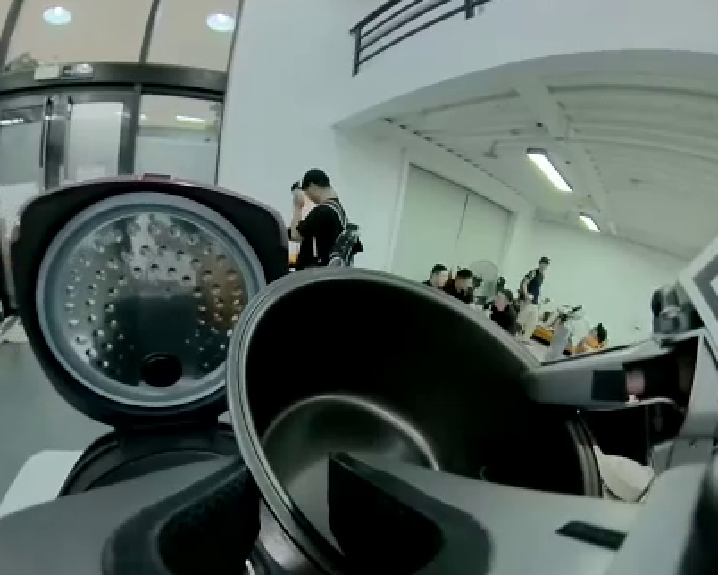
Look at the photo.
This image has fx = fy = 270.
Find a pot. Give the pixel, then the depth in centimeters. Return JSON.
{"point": [434, 384], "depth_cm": 19.1}

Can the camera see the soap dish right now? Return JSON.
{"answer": false}

